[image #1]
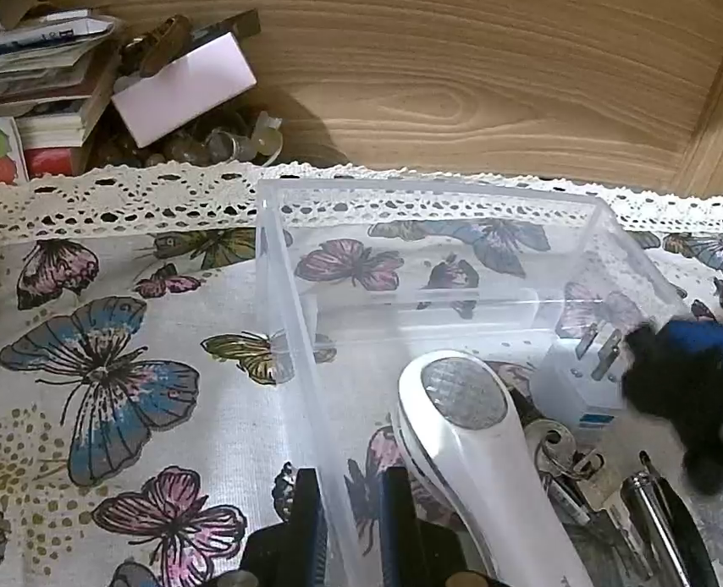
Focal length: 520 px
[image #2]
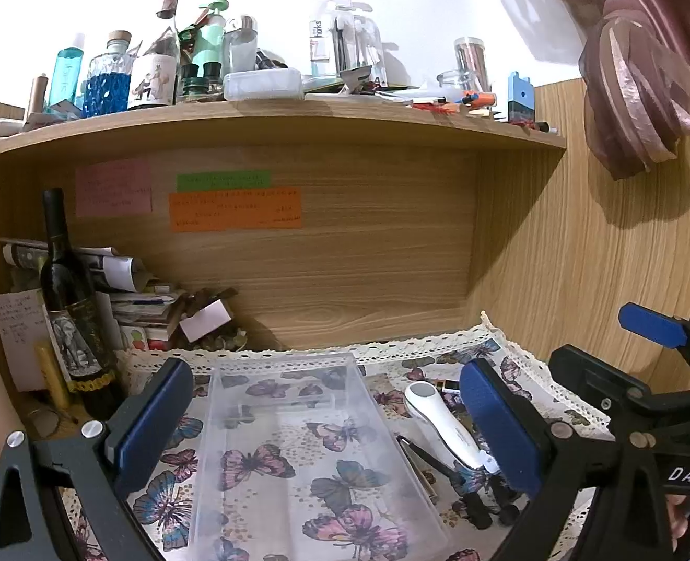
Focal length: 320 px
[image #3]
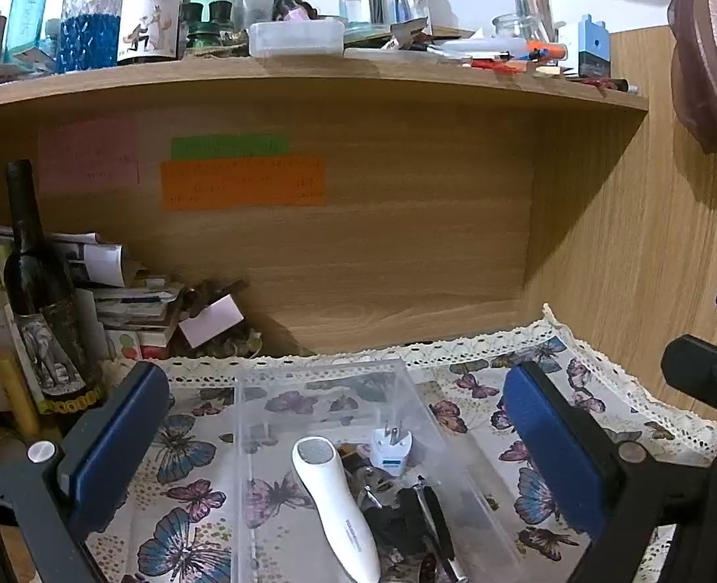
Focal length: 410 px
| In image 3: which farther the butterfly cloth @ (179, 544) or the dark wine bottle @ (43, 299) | The dark wine bottle. |
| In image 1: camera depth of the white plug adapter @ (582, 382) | 20cm. |
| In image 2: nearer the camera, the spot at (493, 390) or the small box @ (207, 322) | The spot at (493, 390). |
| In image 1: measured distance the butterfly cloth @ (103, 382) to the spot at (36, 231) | 9cm. |
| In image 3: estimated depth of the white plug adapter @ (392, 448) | 34cm. |
